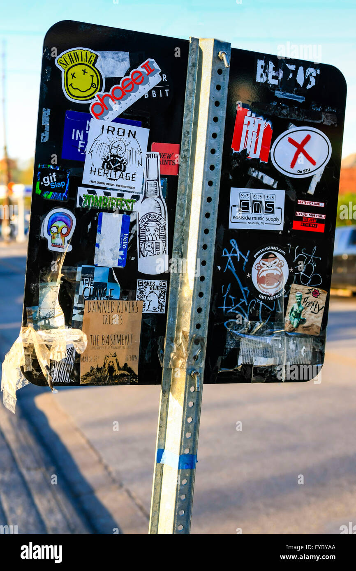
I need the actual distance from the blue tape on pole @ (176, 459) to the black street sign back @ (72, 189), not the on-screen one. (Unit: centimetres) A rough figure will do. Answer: 50 centimetres
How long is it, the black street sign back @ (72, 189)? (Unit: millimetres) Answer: 612 millimetres
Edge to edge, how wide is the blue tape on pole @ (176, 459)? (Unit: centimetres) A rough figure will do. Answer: 2 centimetres
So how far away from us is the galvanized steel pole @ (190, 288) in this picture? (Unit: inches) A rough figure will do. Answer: 53 inches
